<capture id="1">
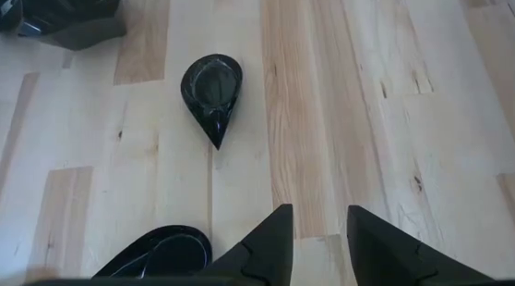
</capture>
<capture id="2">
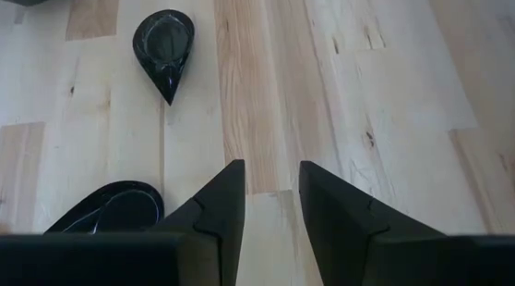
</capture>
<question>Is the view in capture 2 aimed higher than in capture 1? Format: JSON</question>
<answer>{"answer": "no"}</answer>
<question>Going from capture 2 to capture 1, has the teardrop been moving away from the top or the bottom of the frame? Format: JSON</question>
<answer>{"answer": "the top"}</answer>
